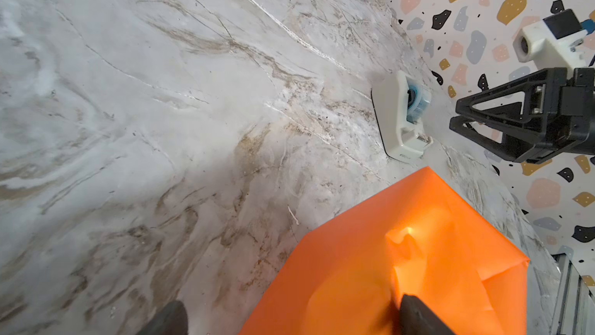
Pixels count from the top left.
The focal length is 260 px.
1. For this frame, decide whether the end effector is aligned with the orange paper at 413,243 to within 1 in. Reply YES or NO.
NO
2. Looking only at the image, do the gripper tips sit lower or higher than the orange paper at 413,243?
lower
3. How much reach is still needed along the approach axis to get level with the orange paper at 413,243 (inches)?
about 0.9 in
